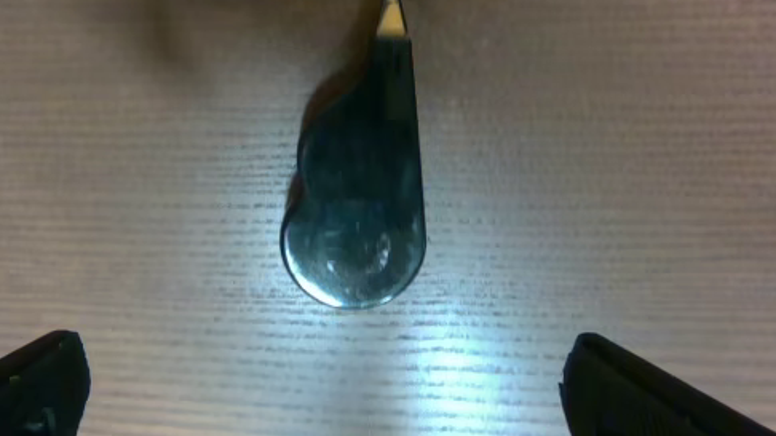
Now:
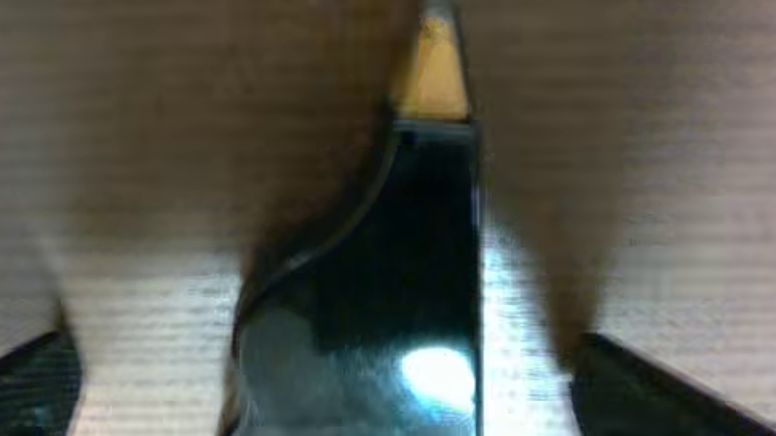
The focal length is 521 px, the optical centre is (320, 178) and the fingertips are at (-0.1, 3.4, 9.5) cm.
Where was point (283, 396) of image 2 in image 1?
[321, 179]
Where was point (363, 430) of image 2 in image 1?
[361, 203]
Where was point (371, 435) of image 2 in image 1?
[364, 202]
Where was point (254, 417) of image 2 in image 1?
[306, 192]
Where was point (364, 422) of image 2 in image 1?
[361, 198]
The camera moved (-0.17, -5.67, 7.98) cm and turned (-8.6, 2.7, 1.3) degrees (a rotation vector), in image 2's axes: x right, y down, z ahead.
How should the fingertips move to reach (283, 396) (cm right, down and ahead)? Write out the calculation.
Match in image 1: (321, 179)
Lens distortion: small
Corrected for the turn = (321, 179) rotated by (8.6, -2.7, -1.3) degrees = (295, 100)
Disparity in y = 100 - 396 = -296 px
Pixels from centre = 100 - 178 = -78 px
Depth = (focal length * move down - pixels from centre * move ahead) / disparity = (521 * (-5.67) - (-78) * 7.98) / (-296) = (-2954.07 - (-622.44)) / (-296) = -2331.63 / (-296) = 7.9 cm
Right of the camera = (x - centre x) * depth / focal length = (283 - 320) * 7.9 / 521 = -0.6 cm
Down from the camera = (y - centre y) * depth / focal length = (396 - 178) * 7.9 / 521 = 3.3 cm
Offset = (right, down, depth) - fingertips = (-0.6, 3.3, 7.9) - (-0.1, 3.4, 9.5) = (-0.5, -0.1, -1.6) cm
Between the fingers? yes
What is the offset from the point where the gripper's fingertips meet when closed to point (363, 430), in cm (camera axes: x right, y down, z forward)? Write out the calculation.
Match in image 1: (361, 203)
Lens distortion: small
Corrected for the turn = (361, 203) rotated by (8.6, -2.7, -1.3) degrees = (336, 124)
Disparity in y = 124 - 430 = -306 px
Pixels from centre = 124 - 178 = -54 px
Depth = (focal length * move down - pixels from centre * move ahead) / disparity = (521 * (-5.67) - (-54) * 7.98) / (-306) = (-2954.07 - (-430.92)) / (-306) = -2523.15 / (-306) = 8.2 cm
Right of the camera = (x - centre x) * depth / focal length = (363 - 320) * 8.2 / 521 = 0.7 cm
Down from the camera = (y - centre y) * depth / focal length = (430 - 178) * 8.2 / 521 = 4.0 cm
Offset = (right, down, depth) - fingertips = (0.7, 4.0, 8.2) - (-0.1, 3.4, 9.5) = (0.8, 0.6, -1.3) cm
Between the fingers? yes
